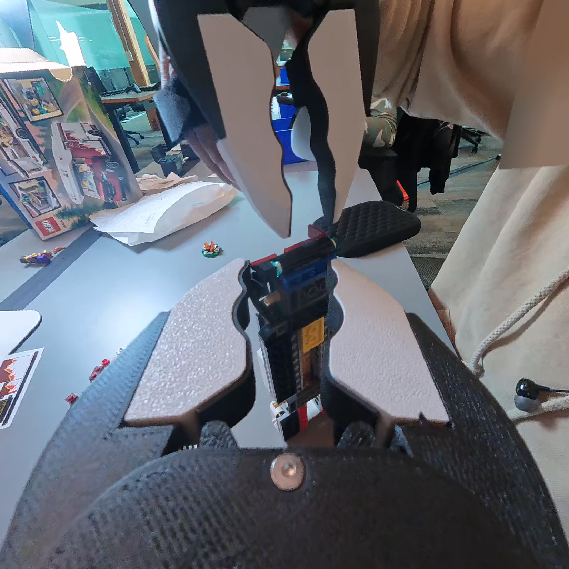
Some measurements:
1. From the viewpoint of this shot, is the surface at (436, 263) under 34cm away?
no
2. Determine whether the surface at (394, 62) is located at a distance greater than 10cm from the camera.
yes
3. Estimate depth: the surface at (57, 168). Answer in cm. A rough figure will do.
Looks like 53cm.
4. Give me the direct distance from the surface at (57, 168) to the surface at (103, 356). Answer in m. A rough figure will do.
About 0.43m apart.
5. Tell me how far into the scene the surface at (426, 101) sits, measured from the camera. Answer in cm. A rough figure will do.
Its depth is about 31cm.
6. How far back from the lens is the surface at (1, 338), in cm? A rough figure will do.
The depth is 36cm.
